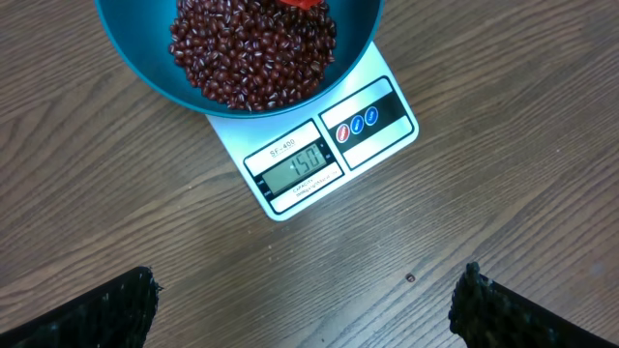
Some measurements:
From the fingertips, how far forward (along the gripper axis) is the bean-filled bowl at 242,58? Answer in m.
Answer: About 0.160 m.
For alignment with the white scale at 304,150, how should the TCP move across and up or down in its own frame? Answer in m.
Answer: 0.005 m left; 0.025 m down.
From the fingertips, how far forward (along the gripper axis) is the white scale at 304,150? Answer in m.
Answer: About 0.175 m.
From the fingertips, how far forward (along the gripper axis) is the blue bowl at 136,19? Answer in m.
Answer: About 0.158 m.
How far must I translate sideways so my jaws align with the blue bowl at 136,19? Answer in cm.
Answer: 11.4 cm left.
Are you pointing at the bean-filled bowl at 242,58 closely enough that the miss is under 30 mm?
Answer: No.
